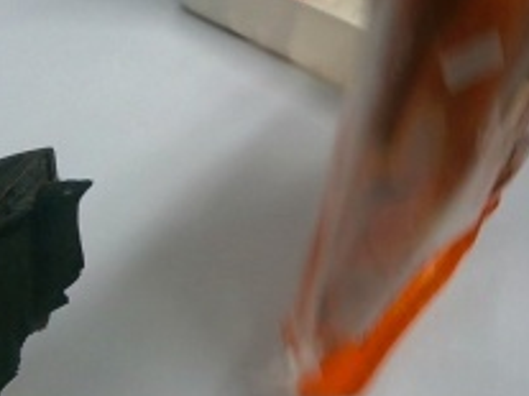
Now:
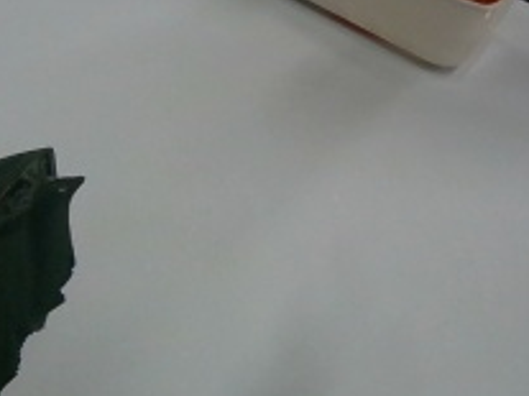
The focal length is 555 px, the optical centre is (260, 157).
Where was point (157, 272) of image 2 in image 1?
[131, 349]
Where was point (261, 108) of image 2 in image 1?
[234, 171]
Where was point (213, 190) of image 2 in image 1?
[186, 260]
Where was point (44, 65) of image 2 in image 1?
[24, 137]
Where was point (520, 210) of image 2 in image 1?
[482, 264]
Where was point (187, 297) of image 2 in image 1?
[161, 374]
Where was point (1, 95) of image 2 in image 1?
out of view
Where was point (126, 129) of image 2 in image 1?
[103, 201]
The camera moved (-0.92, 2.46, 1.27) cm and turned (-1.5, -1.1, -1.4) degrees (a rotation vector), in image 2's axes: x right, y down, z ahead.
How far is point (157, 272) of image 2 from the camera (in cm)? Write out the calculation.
Same point in image 1: (131, 349)
Lens distortion: small
Without the rotation = (131, 349) rotated by (1.5, 1.1, 1.4) degrees = (139, 329)
Disparity in y = 329 - 272 = 57 px
Pixels from centre = 329 - 157 = 172 px
Depth = (focal length * move down - pixels from centre * move ahead) / disparity = (555 * 2.46 - 172 * 1.27) / 57 = (1365.3 - 218.44) / 57 = 1146.86 / 57 = 20.1 cm
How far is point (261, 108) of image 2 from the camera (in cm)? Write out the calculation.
Same point in image 1: (234, 171)
Lens distortion: small
Without the rotation = (234, 171) rotated by (1.5, 1.1, 1.4) degrees = (245, 156)
Disparity in y = 156 - 108 = 48 px
Pixels from centre = 156 - 157 = -1 px
Depth = (focal length * move down - pixels from centre * move ahead) / disparity = (555 * 2.46 - (-1) * 1.27) / 48 = (1365.3 - (-1.27)) / 48 = 1366.57 / 48 = 28.5 cm
